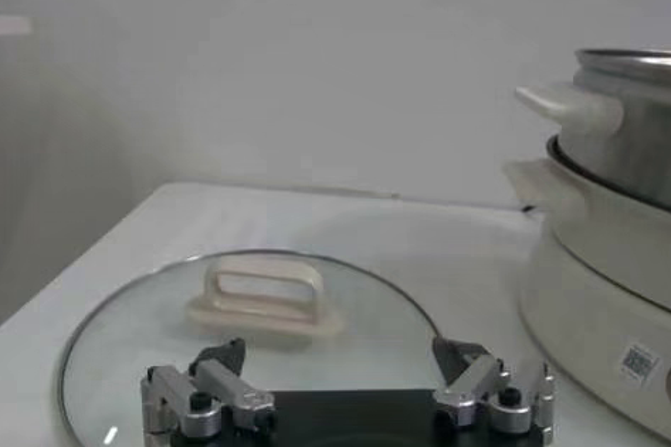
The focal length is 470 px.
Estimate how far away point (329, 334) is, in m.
0.330
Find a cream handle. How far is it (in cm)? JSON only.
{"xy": [588, 112], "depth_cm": 28.0}
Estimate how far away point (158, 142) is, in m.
0.645
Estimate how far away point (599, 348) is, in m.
0.305
